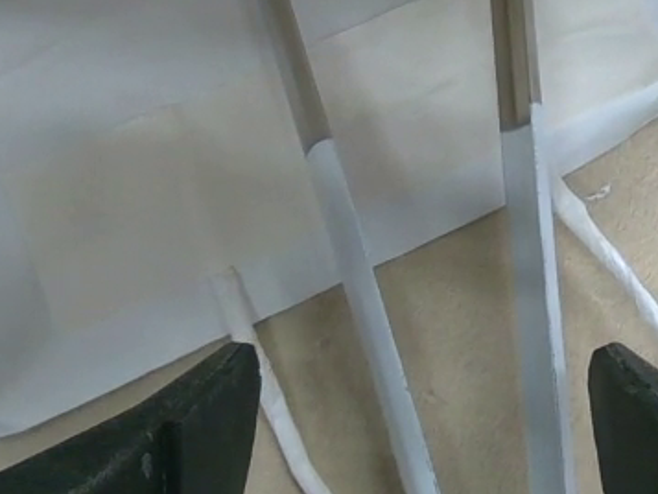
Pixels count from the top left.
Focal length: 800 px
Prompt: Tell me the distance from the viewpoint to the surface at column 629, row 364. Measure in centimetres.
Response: approximately 12.5 cm

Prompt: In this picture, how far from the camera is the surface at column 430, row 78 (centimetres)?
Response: approximately 18.8 cm

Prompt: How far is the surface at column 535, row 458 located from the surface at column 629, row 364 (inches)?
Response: approximately 2.1 in

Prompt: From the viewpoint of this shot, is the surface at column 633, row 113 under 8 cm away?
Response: nope

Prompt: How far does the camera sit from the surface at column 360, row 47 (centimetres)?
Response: approximately 19.1 cm

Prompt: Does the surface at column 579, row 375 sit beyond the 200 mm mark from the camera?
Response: nope

